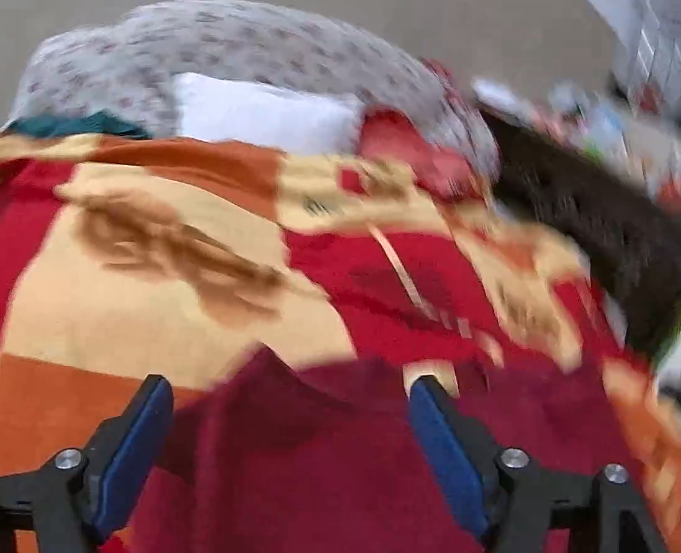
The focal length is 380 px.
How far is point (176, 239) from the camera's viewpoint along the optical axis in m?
0.307

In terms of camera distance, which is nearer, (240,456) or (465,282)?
(240,456)

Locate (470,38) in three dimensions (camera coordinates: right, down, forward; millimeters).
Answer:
(538, -913, 1219)

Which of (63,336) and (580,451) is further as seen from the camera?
(580,451)

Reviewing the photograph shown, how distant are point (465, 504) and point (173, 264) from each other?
0.282m

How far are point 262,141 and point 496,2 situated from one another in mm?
1238

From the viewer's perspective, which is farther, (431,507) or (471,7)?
(471,7)

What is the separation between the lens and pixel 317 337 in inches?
11.02

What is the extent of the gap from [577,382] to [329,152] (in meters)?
0.664

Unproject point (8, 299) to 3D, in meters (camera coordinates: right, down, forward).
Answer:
(-0.229, 0.016, 0.191)

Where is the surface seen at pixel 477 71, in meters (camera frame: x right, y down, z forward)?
(0.575, -0.814, 1.313)

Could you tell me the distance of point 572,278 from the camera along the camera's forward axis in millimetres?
651

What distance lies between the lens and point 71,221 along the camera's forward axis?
0.275m

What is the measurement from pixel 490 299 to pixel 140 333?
412 millimetres

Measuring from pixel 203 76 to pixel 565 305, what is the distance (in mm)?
860

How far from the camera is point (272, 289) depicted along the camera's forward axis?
31.1 cm

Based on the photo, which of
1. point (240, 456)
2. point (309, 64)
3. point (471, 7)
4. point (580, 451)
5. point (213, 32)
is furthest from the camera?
point (471, 7)

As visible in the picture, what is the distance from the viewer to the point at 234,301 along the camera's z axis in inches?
10.78

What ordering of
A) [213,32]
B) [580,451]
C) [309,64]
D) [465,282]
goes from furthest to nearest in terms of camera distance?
[309,64] → [213,32] → [465,282] → [580,451]

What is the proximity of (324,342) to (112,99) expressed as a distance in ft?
2.395

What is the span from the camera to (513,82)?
1.402 m

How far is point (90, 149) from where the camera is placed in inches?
14.56

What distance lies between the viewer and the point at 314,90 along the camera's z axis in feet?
2.724
